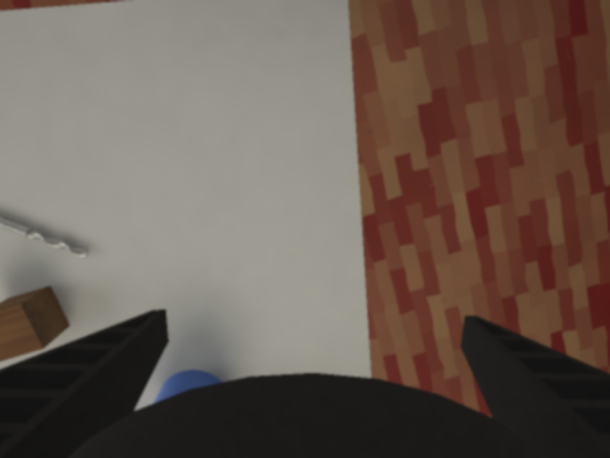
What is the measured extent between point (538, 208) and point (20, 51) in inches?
12.55

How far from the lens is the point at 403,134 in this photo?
249 millimetres

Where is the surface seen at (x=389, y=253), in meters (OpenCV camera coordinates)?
(0.055, 0.016, 0.267)

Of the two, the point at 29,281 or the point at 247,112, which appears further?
the point at 29,281

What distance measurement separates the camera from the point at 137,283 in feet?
0.89

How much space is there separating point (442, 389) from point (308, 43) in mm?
245

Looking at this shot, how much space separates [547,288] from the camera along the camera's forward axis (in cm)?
27.4

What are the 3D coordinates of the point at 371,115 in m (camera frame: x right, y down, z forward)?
(0.040, -0.068, 0.246)

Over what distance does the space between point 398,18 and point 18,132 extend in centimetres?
22.8

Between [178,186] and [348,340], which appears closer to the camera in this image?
[178,186]

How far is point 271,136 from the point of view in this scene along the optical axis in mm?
249

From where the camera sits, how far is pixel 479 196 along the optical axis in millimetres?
259

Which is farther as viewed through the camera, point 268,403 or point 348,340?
point 348,340

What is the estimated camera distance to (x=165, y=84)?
0.792 feet

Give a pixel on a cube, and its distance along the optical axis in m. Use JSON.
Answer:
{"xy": [22, 323], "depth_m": 0.244}

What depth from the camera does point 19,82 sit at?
0.789 feet

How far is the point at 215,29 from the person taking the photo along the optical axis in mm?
235

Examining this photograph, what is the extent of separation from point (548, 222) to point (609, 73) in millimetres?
94
